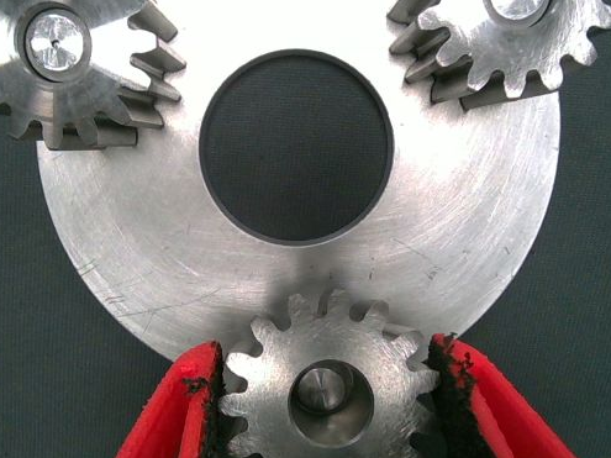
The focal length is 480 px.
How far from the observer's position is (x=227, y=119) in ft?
0.413

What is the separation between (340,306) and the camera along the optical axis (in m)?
0.085

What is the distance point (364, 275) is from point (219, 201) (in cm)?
4.5

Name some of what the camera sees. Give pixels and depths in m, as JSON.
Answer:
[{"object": "smaller gear", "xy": [330, 412], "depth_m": 0.091}]

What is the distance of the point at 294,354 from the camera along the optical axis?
0.084 metres

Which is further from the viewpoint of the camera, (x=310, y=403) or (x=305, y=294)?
(x=305, y=294)

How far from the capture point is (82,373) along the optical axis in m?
0.139

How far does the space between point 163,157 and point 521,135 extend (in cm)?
9.4

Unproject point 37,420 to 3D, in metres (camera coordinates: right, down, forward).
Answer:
(-0.083, 0.059, 0.142)

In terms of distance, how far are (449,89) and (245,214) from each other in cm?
6.1

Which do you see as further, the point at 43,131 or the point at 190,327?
the point at 190,327

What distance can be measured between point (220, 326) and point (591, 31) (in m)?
0.112

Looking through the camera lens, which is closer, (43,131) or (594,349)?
(43,131)

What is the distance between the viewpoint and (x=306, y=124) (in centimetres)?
12.7

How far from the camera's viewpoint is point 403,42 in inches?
4.31

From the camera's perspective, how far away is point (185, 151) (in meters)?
0.123

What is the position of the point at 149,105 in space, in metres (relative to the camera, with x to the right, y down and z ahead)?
(-0.038, -0.030, 0.115)

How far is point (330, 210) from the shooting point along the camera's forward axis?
0.431 ft
